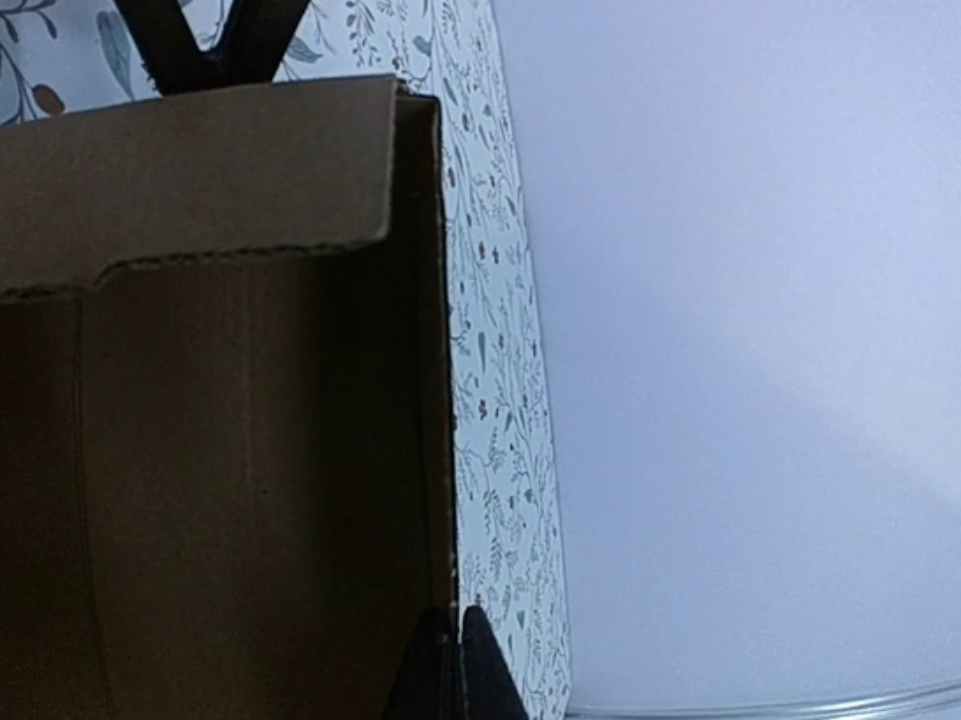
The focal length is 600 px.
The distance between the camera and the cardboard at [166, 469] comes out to 13.3 cm.
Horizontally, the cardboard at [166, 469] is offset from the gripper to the left.
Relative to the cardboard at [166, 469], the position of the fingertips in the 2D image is lower.
